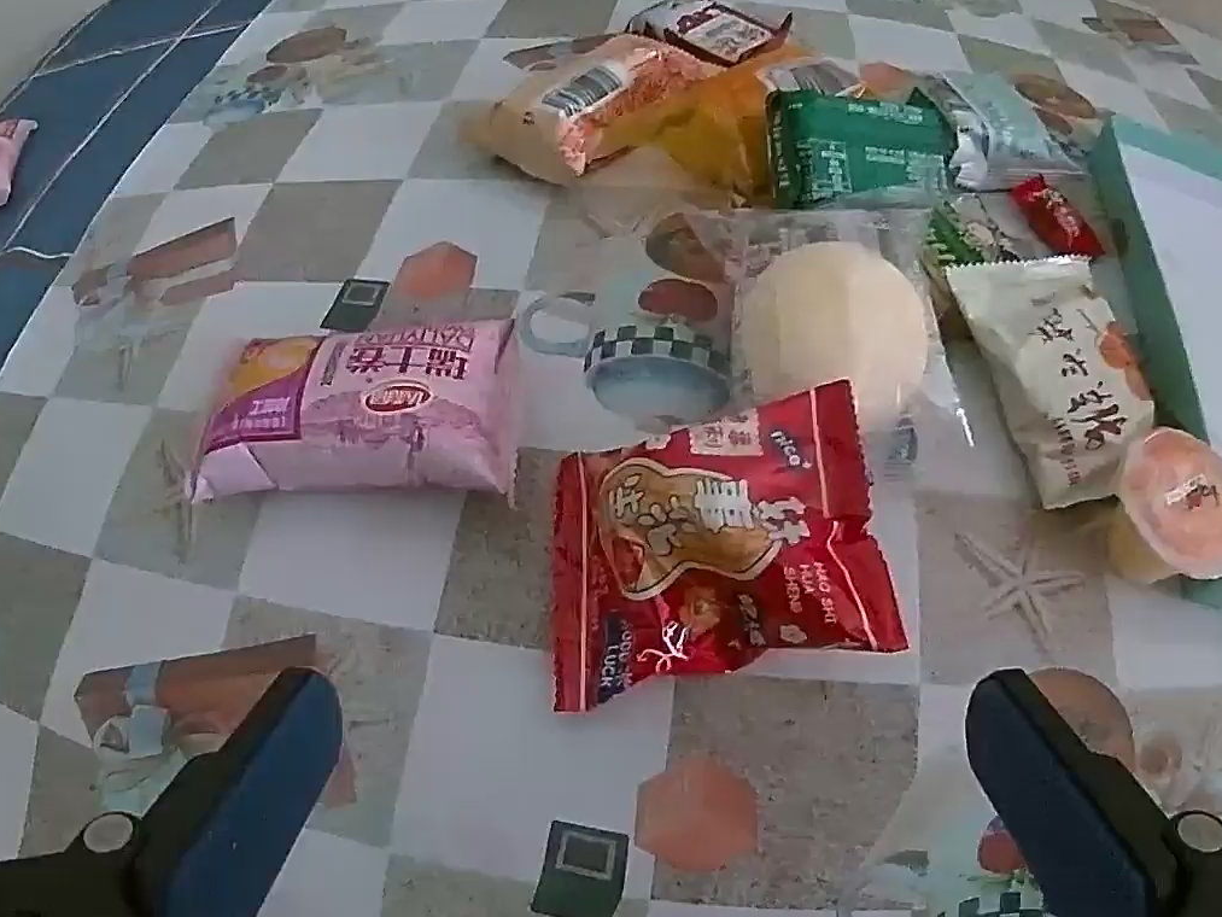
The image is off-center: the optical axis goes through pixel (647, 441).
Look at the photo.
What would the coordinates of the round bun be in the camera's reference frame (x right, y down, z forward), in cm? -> (4.9, -4.1, 19.4)
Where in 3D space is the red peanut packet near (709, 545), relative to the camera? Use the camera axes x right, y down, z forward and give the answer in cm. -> (1.3, 1.9, 16.2)
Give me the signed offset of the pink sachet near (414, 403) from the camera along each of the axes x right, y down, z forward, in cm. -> (-6.2, -1.5, 18.8)
